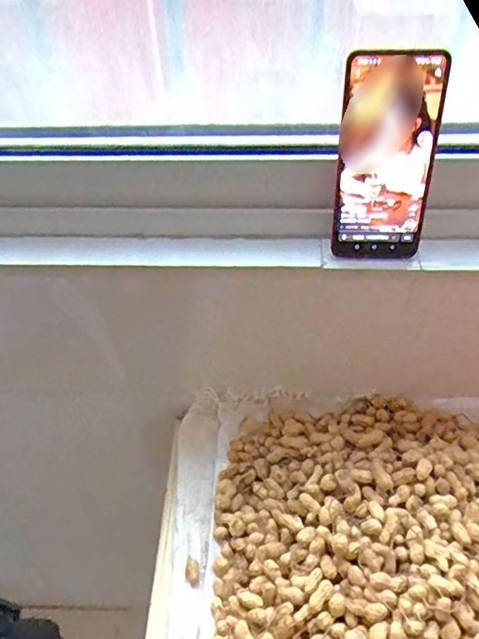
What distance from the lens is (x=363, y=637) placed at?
412 millimetres

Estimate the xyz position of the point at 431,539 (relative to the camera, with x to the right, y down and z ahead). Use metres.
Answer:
(0.174, 0.199, 0.458)

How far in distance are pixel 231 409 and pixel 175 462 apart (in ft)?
0.293

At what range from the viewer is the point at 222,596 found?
0.468 m

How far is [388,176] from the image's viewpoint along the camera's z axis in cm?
42.8

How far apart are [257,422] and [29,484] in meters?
0.596

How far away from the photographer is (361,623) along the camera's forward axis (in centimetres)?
42.3

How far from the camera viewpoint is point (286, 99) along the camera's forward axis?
505 millimetres

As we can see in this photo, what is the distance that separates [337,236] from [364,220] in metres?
0.026

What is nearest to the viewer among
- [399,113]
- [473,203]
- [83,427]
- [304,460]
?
[399,113]

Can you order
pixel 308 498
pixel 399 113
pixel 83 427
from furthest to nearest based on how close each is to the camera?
pixel 83 427
pixel 308 498
pixel 399 113

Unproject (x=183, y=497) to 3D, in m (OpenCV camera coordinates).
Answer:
(-0.060, 0.190, 0.544)

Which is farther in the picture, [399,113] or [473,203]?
[473,203]

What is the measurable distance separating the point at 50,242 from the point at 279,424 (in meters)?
0.321

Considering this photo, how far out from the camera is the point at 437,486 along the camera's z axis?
1.623ft

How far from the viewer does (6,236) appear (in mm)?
523

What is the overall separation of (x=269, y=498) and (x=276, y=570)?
76 mm

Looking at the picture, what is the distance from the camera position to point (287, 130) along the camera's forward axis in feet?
1.542

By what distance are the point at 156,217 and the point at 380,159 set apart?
0.211 metres

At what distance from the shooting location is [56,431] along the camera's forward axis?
0.935 meters

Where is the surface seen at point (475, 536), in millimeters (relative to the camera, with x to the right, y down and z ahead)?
(211, 195, 452)

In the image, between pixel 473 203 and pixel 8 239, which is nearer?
pixel 473 203

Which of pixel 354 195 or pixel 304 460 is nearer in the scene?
pixel 354 195
